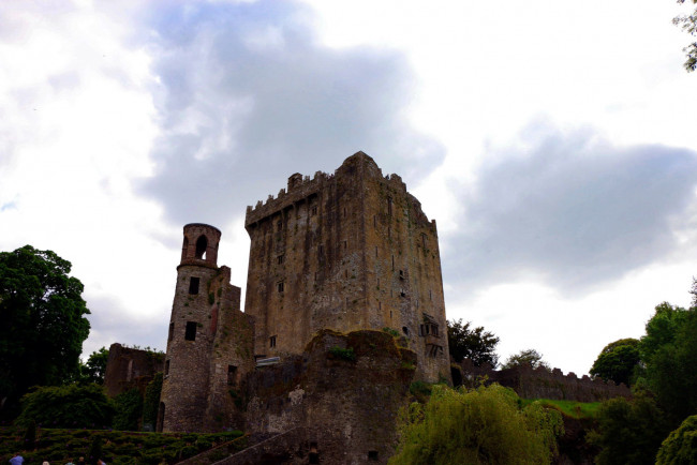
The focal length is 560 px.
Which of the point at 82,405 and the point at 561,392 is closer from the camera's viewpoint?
the point at 82,405

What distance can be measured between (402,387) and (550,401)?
59.9 feet

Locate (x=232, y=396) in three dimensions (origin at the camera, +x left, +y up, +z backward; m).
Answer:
(7.40, -10.47, -35.78)

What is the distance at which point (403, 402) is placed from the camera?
93.4 ft

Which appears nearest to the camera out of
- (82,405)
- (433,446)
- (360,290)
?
(433,446)

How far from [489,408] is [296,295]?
26582mm

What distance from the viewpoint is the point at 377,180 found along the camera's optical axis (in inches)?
1820

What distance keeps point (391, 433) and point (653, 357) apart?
19.5 m

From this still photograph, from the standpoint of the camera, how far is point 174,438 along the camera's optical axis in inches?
1114

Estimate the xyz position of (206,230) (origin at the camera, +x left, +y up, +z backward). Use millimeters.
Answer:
(10402, 118, -41188)

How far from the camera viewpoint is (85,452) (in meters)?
25.0

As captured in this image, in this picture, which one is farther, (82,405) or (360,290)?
(360,290)

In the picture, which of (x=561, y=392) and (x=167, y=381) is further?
(x=561, y=392)

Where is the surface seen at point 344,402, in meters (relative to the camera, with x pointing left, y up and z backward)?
(0.18, -8.18, -27.08)

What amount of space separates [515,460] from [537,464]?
1.70m

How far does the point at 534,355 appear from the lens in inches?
2763

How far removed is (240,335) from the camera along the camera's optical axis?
127ft

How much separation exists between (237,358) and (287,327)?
24.0 ft

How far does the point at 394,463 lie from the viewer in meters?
20.9

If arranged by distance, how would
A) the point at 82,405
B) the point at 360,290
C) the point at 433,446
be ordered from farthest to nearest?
the point at 360,290, the point at 82,405, the point at 433,446

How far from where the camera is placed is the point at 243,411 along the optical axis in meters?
35.5

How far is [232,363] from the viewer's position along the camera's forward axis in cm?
3706

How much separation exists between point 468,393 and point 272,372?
1414 centimetres
